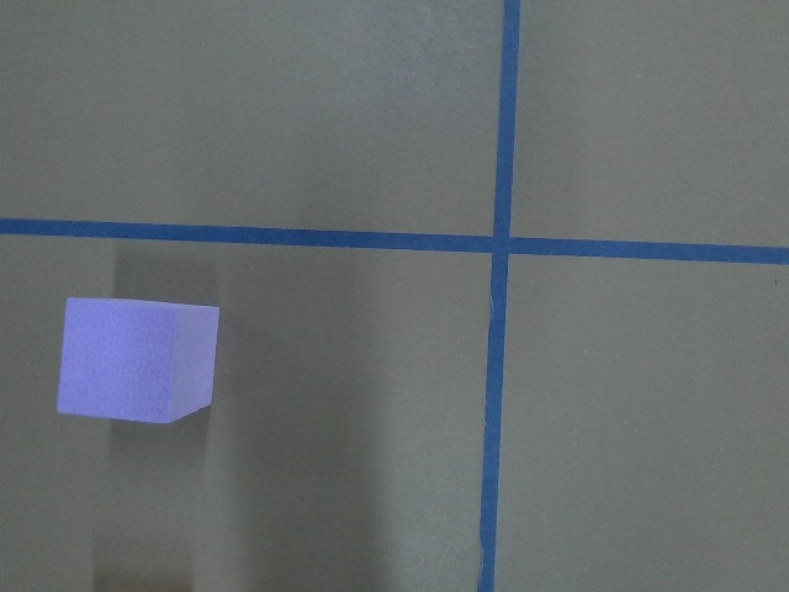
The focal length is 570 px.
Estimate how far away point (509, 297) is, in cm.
34.7
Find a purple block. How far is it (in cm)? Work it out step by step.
Position in the image: (138, 357)
Edges: (61, 354), (214, 367)
Size in pixels = sqrt((214 - 61)^2 + (367 - 354)^2) = 154 px
Actual size ≈ 8.2 cm
Depth = focal length * actual size / size in pixels = 570 * 8.2 / 154 = 30.4 cm
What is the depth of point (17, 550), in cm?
36.0
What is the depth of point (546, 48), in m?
0.346
